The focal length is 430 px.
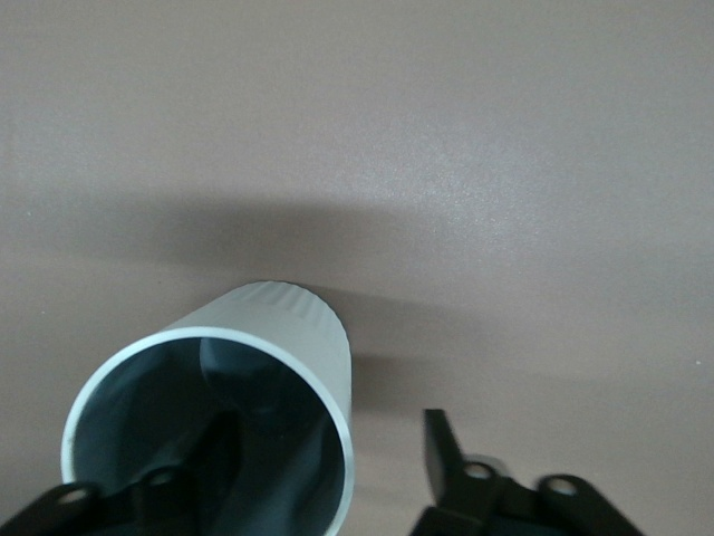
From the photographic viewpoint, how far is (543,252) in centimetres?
20.1

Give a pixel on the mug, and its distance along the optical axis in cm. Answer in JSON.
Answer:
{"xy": [286, 420], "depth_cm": 20.9}

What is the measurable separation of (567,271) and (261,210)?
0.146 metres

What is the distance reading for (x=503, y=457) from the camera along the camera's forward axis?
21.6 centimetres

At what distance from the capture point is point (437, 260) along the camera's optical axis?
20.3cm

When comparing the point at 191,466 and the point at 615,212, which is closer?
the point at 191,466

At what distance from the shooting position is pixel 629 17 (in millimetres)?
186

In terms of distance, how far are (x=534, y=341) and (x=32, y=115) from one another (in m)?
0.256

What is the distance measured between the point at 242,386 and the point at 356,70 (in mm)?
156

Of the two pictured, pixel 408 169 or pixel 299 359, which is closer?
pixel 299 359

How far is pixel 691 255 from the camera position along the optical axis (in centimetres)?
20.0

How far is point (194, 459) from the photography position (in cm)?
12.1

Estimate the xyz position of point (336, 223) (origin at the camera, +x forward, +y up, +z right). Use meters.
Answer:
(0.201, 0.021, -0.011)

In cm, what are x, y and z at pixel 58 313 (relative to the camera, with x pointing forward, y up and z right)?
(20.8, -2.1, -14.6)

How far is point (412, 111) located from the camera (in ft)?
0.633

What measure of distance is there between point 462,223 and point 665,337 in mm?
113

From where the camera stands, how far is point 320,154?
19.6cm

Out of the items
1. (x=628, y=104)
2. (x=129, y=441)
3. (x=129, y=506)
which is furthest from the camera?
(x=628, y=104)
